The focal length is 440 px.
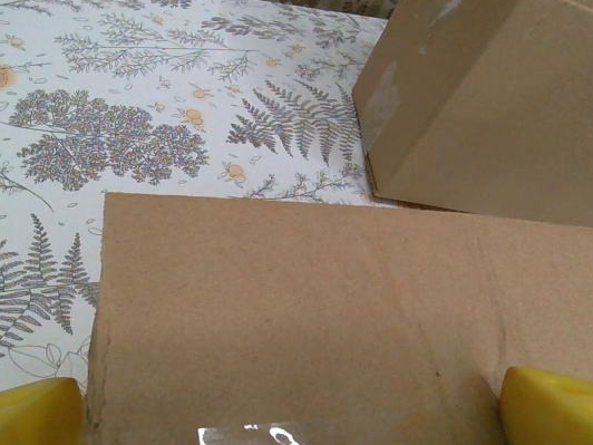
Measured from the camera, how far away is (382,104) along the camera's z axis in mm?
354

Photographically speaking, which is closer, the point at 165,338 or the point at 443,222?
the point at 165,338

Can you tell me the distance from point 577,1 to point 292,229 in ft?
0.738

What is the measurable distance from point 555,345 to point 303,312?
0.204 feet

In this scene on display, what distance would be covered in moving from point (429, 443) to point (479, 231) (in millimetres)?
59

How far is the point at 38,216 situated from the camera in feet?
0.817

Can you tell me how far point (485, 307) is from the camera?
0.103 metres

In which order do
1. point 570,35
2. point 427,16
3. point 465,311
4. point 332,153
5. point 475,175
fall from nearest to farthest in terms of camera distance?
point 465,311 → point 570,35 → point 427,16 → point 475,175 → point 332,153

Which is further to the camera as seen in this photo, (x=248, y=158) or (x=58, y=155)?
(x=248, y=158)

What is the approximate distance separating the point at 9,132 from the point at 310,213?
261 millimetres

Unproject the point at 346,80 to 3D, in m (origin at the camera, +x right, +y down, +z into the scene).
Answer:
(0.048, -0.138, 0.430)

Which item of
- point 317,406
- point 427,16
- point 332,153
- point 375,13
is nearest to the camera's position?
point 317,406

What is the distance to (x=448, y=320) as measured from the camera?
99 mm

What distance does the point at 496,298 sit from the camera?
4.16 inches

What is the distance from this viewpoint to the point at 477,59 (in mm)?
251

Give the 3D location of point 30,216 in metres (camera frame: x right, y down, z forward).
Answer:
(-0.156, -0.003, 0.247)

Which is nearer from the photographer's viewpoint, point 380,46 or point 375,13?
point 380,46

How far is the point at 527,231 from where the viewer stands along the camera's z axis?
0.124 metres

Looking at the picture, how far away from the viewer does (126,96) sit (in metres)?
0.324

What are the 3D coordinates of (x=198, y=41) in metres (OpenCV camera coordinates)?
(-0.088, -0.162, 0.390)

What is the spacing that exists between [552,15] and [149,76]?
10.79 inches

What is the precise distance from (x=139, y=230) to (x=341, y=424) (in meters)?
0.060

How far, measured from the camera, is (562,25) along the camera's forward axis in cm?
23.7
